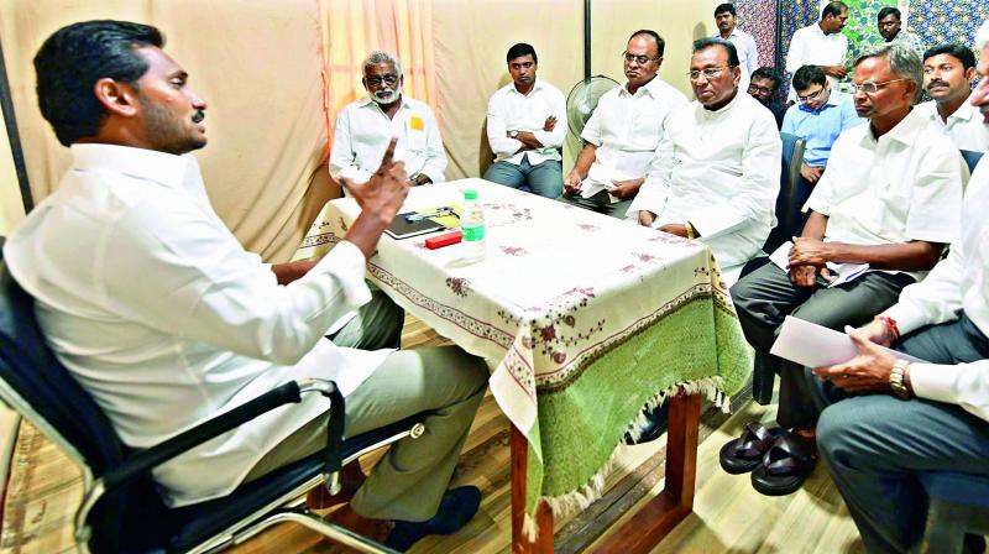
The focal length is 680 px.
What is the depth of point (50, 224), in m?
1.088
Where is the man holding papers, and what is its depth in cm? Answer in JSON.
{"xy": [856, 225], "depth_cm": 193.3}
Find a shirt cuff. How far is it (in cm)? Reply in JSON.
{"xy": [348, 272], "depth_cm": 127.1}
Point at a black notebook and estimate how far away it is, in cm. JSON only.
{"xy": [412, 226], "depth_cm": 177.3}
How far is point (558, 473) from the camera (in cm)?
129.0
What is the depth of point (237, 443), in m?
1.206
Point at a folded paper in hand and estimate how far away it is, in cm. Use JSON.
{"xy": [817, 345], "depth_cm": 145.8}
